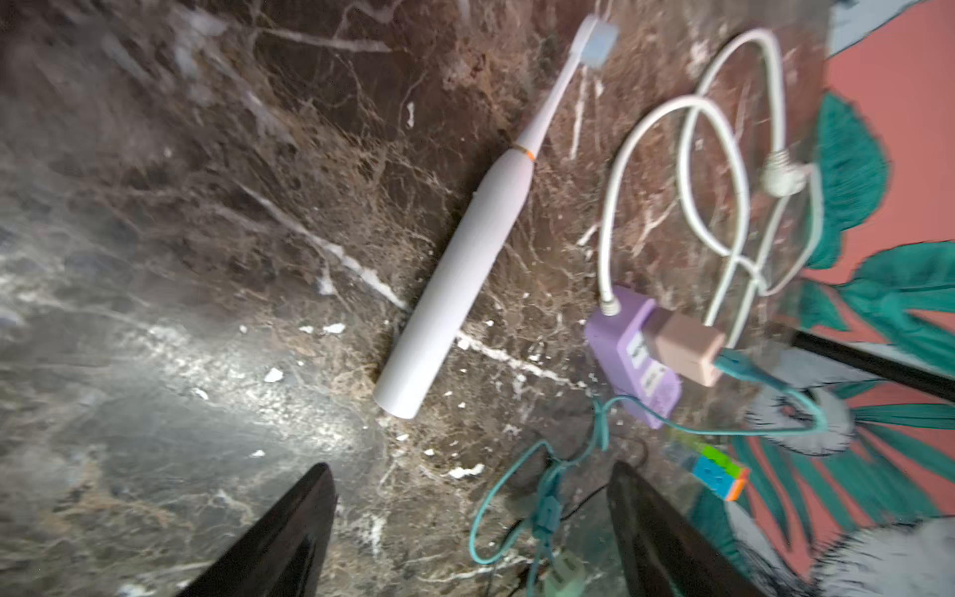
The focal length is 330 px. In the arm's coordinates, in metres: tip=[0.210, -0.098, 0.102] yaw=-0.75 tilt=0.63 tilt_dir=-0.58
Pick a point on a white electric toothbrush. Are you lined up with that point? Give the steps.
White electric toothbrush: at (423, 347)
Spot straight below the gripper: (361, 341)
Gap right in the image ≈ 0.023 m
Gap up in the image ≈ 0.001 m
Image right, in the arm's axes = (cos(yaw), sin(yaw)) = (cos(-0.75), sin(-0.75)) = (0.732, -0.682)
Image up, in the arm's axes = (-sin(yaw), cos(yaw)) = (0.682, 0.732)
Move = gap right × image right + gap up × image up = 0.023 × (0.732, -0.682) + 0.001 × (0.682, 0.732) = (0.018, -0.015) m
New position = tip + move = (0.210, -0.098) + (0.018, -0.015) = (0.228, -0.113) m
Distance to move = √(0.018² + (-0.015)²) = 0.023 m
Lined up (within 0.02 m)? 0.023 ≥ 0.02, so no
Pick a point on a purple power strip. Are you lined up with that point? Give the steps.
Purple power strip: at (641, 378)
Spot straight below the gripper: (361, 341)
Gap right in the image ≈ 0.216 m
Gap up in the image ≈ -0.087 m
Image right, in the arm's axes = (cos(yaw), sin(yaw)) = (cos(-0.75), sin(-0.75)) = (0.732, -0.682)
Image up, in the arm's axes = (-sin(yaw), cos(yaw)) = (0.682, 0.732)
Move = gap right × image right + gap up × image up = 0.216 × (0.732, -0.682) + (-0.087) × (0.682, 0.732) = (0.099, -0.211) m
New position = tip + move = (0.210, -0.098) + (0.099, -0.211) = (0.309, -0.309) m
Distance to move = √(0.099² + (-0.211)²) = 0.233 m
Lined up (within 0.02 m)? 0.233 ≥ 0.02, so no
